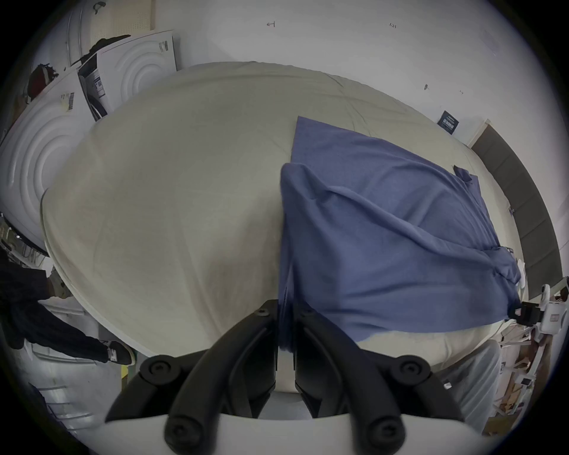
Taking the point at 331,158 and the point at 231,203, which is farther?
the point at 331,158

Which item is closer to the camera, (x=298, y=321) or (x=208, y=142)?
(x=298, y=321)

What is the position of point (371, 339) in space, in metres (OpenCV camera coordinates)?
(0.091, 0.116, 0.136)

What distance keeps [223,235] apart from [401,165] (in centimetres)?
30.8

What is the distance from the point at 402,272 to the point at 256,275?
0.556 ft

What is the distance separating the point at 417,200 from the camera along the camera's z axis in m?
0.22

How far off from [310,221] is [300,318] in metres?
0.11

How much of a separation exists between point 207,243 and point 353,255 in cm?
14.5

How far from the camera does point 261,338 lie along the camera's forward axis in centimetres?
6.8

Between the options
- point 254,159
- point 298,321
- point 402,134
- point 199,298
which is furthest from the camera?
point 402,134

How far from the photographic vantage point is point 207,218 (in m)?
0.16

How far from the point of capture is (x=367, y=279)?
0.15m

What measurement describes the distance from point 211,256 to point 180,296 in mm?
48

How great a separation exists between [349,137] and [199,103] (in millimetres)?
332

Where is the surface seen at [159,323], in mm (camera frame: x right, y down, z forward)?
(-118, 89, 113)

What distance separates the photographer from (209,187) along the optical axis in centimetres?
18.0

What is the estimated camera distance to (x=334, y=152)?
0.754ft

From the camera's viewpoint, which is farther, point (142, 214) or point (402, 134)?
point (402, 134)

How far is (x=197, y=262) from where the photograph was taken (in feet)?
0.47

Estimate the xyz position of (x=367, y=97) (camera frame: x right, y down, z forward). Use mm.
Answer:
(292, -463, 433)

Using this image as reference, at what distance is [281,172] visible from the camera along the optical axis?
19.7 cm

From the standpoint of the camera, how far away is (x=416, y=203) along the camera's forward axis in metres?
0.21

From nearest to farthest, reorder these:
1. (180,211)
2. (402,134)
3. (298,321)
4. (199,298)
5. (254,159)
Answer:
(298,321), (199,298), (180,211), (254,159), (402,134)
